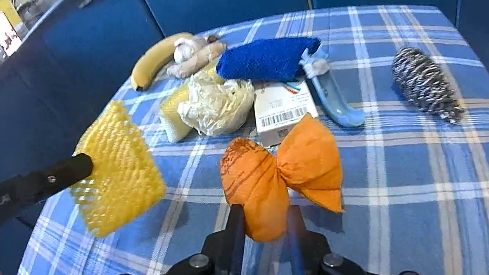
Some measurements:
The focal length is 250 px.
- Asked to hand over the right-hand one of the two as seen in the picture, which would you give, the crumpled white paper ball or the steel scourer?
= the steel scourer
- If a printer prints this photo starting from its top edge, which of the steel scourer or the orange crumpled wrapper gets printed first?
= the steel scourer
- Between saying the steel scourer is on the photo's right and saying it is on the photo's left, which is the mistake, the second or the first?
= the second
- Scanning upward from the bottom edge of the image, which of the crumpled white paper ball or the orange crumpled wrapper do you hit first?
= the orange crumpled wrapper
